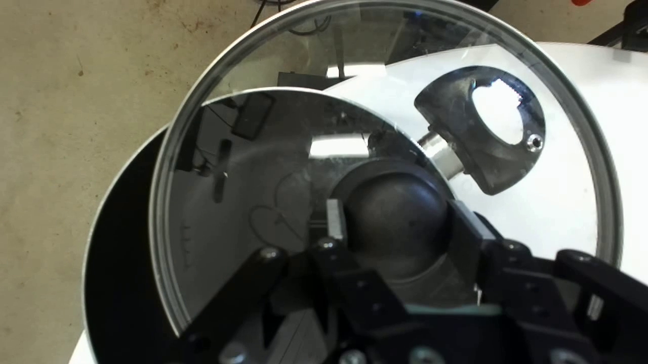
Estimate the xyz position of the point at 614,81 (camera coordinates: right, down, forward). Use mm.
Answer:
(270, -96, 348)

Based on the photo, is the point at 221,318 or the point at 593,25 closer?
the point at 221,318

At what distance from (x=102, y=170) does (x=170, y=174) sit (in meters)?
1.01

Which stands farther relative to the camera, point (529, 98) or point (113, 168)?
point (113, 168)

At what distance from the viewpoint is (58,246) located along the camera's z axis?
3.468 ft

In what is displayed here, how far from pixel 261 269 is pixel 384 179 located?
7.3 centimetres

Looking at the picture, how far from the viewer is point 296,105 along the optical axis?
8.21 inches

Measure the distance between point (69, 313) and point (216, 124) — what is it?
1144mm

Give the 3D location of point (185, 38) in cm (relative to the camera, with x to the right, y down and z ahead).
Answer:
(-40.0, -41.4, 105.8)

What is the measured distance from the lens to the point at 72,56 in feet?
3.49

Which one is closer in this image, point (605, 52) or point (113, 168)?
point (605, 52)

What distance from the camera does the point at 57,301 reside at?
3.458 ft

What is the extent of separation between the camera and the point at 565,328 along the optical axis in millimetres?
84

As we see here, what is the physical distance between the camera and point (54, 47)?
1.07 metres

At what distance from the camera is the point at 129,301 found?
25.4 centimetres

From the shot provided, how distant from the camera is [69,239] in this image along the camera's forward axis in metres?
1.06

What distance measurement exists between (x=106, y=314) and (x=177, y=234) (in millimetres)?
90

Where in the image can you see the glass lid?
(324, 177)
